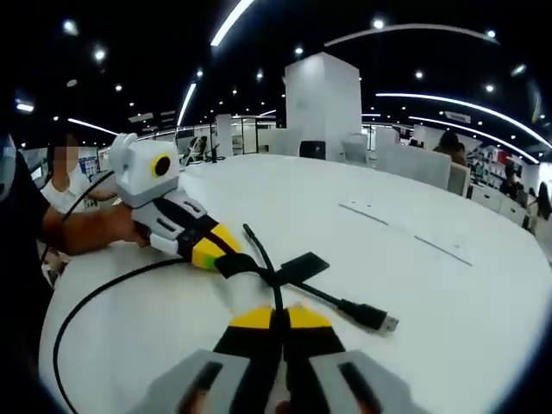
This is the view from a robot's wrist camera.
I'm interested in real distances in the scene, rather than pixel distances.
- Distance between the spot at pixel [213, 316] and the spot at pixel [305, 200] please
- 31 cm.
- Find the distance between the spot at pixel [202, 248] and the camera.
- 17 cm.
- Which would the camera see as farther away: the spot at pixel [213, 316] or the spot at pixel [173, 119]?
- The spot at pixel [173, 119].
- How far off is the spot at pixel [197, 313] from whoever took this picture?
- 13 cm.
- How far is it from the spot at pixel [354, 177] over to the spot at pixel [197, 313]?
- 68 cm.
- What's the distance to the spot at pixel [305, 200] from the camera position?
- 40 cm.
